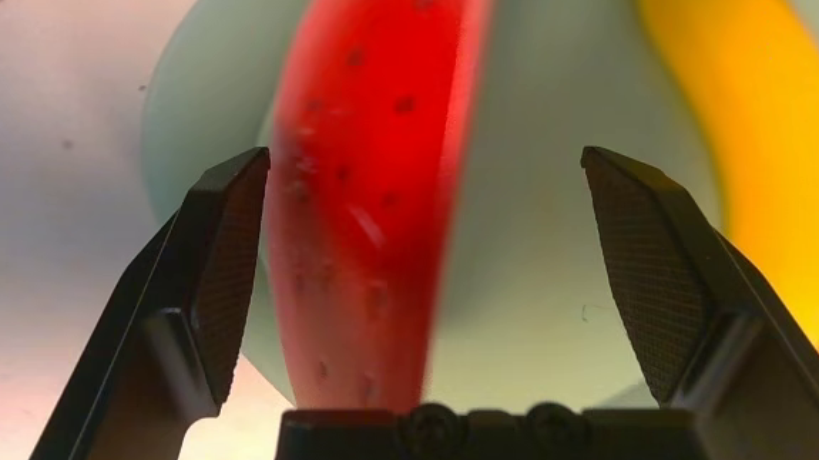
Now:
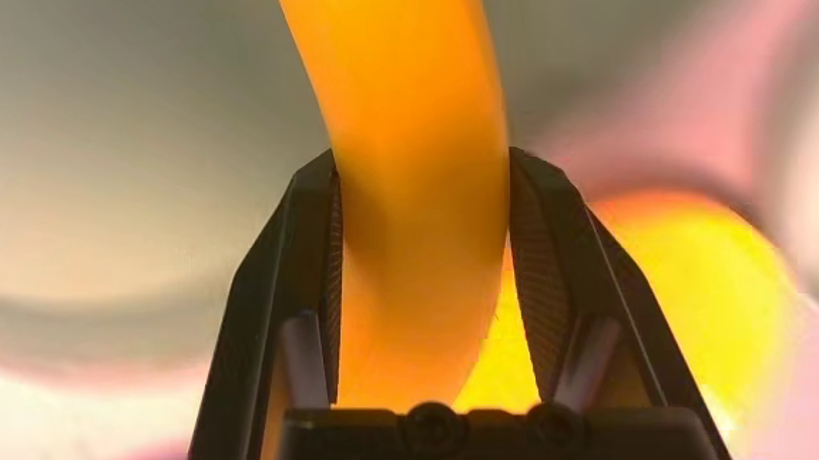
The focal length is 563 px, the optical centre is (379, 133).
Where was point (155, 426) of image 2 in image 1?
out of view
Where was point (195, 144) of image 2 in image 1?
[564, 288]
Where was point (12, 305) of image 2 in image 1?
hidden
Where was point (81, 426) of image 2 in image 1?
out of view
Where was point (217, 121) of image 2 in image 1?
[583, 268]
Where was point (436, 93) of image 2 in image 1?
out of view
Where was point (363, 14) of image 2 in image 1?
out of view
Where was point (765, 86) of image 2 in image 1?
out of view
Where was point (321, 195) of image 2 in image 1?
on the gripper
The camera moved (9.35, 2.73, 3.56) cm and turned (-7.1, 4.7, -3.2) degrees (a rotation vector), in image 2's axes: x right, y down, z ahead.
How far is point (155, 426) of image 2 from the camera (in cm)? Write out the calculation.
In image 1: out of view, so can't triangulate
Depth by eye: about 18.9 cm
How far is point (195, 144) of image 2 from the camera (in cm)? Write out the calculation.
In image 1: (564, 288)
Lens distortion: small
Without the rotation = (564, 288) rotated by (7.1, -4.7, 3.2) degrees = (503, 221)
Shift in x = 503 - 195 = 308 px
Pixels from centre = 503 - 379 = 124 px
Depth = (focal length * move right - pixels from centre * move ahead) / shift = (563 * 9.35 - 124 * 3.56) / 308 = (5264.05 - 441.44) / 308 = 4822.61 / 308 = 15.7 cm
